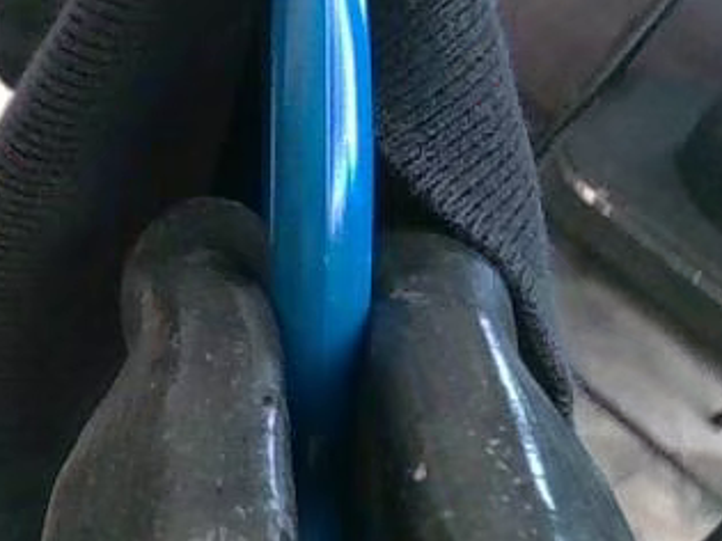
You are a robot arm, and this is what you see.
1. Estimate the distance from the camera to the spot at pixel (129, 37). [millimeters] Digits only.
94
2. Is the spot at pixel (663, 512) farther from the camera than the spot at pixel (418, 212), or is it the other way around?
spot at pixel (663, 512)
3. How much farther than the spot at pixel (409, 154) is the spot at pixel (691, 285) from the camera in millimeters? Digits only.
799
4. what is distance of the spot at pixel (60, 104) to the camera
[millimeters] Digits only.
96
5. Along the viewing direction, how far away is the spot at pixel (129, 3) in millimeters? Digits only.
93
